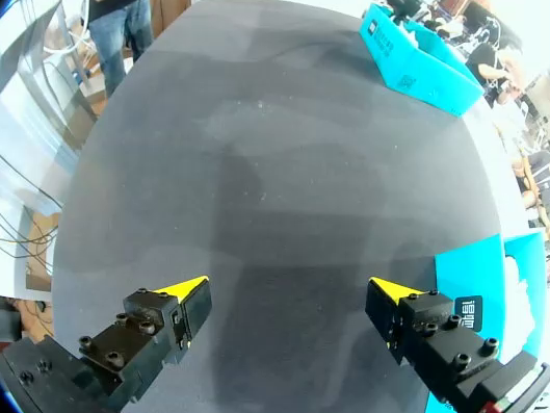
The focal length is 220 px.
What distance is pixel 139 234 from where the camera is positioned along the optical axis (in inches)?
10.09

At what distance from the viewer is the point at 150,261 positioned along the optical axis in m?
0.25

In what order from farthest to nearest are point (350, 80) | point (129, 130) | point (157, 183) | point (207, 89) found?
1. point (350, 80)
2. point (207, 89)
3. point (129, 130)
4. point (157, 183)

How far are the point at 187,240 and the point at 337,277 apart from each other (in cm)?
20.0

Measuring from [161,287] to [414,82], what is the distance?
0.66 metres

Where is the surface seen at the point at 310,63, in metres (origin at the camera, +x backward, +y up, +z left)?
(-0.425, 0.331, -0.077)

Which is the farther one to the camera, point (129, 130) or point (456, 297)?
point (129, 130)

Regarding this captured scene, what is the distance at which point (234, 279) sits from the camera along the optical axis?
255mm

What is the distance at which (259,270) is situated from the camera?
262 millimetres

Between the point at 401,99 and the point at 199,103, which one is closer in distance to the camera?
the point at 199,103

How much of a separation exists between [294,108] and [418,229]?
0.990 feet

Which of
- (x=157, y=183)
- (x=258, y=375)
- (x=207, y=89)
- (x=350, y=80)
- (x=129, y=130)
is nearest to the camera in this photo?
(x=258, y=375)

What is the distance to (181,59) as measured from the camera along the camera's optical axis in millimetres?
390

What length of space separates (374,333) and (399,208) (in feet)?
0.66

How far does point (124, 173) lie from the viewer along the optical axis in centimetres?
28.2

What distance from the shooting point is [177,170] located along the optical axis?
0.968 feet

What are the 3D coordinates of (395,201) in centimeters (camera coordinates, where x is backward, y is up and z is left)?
(-32.0, 0.8, -19.8)

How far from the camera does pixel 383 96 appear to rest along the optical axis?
16.49 inches

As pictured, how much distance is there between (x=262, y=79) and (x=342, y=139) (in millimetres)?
201

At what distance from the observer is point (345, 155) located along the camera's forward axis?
33.9 centimetres

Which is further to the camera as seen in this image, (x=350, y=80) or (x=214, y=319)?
(x=350, y=80)

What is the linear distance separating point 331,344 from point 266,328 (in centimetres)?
8.8

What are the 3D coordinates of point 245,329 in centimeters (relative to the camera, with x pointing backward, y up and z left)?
(-23.4, -14.9, 3.7)
